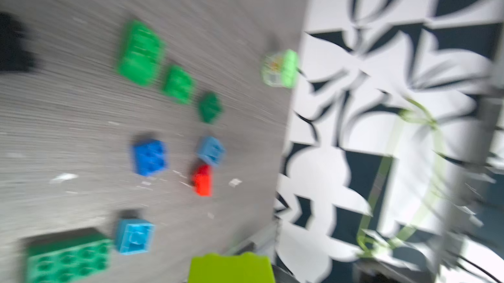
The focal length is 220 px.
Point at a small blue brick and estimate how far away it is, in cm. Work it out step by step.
Location: (135, 231)
Endpoints: (116, 233), (151, 240)
Size in pixels = √((151 - 116)² + (240 - 233)²) = 36 px
Actual size ≈ 4.0 cm
Depth = focal length · actual size / size in pixels = 220 · 4.0 / 36 = 24.4 cm
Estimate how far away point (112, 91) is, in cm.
21.8
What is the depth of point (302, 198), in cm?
73.7
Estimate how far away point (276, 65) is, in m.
0.451
